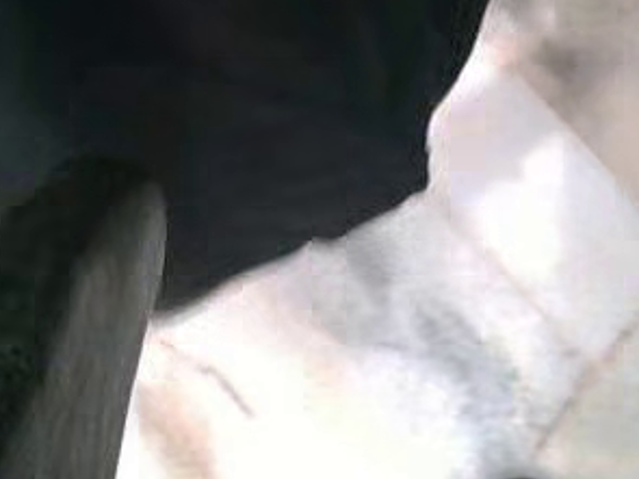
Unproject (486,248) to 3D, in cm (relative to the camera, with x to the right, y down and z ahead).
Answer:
(12.6, 0.7, 64.7)

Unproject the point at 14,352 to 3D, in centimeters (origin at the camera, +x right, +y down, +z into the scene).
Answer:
(-2.3, 0.8, 6.6)

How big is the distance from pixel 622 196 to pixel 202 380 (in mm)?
344

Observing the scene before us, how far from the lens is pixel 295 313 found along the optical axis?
65.2 cm

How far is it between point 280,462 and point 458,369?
5.71 inches

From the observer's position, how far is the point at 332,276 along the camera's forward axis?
65.4 centimetres

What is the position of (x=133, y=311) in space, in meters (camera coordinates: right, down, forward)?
(-0.020, 0.008, 0.094)

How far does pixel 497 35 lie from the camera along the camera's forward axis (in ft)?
2.208

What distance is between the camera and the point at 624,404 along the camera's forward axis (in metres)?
0.623

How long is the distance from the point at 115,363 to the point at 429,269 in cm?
57.0

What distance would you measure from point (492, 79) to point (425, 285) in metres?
0.170

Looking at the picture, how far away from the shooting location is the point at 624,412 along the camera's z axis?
2.042 feet

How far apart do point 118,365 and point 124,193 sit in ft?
0.057

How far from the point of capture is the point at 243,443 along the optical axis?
0.642m

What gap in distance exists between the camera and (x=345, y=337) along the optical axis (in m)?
0.646

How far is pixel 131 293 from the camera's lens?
0.303 ft

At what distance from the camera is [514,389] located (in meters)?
0.631
